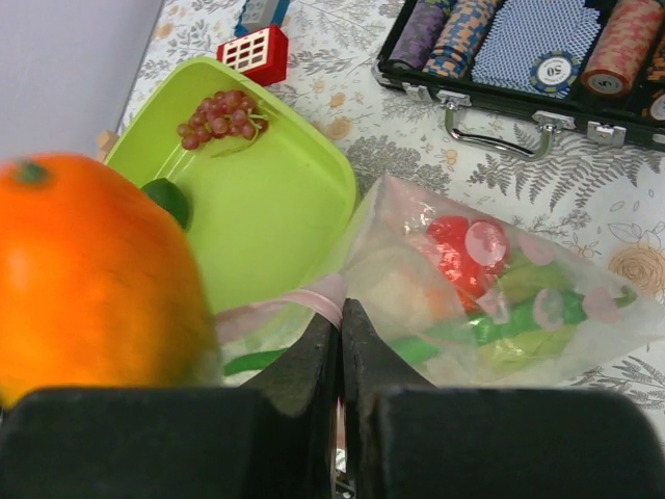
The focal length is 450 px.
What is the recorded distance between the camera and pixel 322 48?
1.873 ft

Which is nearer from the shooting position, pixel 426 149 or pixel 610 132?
pixel 610 132

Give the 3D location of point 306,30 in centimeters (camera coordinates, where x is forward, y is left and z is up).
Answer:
(59.3, 3.4, 28.7)

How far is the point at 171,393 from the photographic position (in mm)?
34

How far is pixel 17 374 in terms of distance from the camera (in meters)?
0.10

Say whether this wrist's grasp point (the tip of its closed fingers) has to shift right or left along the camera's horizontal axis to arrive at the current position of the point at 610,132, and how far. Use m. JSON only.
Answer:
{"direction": "right", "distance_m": 0.218}

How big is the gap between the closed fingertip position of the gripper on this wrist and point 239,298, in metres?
0.40

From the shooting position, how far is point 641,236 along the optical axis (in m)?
0.35

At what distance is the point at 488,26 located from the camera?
43.7 centimetres

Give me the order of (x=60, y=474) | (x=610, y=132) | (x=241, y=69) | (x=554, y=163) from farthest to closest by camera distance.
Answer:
(x=241, y=69)
(x=554, y=163)
(x=610, y=132)
(x=60, y=474)

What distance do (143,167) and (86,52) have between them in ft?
1.01

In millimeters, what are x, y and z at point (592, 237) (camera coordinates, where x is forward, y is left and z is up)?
(369, -219, 10)

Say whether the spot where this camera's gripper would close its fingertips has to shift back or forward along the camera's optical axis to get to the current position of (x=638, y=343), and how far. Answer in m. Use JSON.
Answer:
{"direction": "forward", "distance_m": 0.184}

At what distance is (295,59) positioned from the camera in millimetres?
588

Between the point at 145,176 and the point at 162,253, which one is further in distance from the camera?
the point at 145,176

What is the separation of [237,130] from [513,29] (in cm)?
32.6

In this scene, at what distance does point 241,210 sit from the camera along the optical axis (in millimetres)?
560

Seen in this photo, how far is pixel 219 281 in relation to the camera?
0.55 m

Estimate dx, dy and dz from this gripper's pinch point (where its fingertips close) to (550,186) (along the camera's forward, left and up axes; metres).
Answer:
(0.247, -0.192, 0.076)

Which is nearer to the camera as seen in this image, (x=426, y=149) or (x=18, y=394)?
(x=18, y=394)

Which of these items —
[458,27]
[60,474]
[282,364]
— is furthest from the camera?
[458,27]

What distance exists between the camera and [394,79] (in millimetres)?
461

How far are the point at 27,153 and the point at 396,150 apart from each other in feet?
1.95

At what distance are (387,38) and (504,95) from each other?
0.502 feet

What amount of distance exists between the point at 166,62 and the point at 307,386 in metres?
0.76

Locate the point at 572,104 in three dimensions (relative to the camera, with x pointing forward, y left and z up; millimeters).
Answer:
(366, -198, 120)

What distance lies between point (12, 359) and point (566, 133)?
434 millimetres
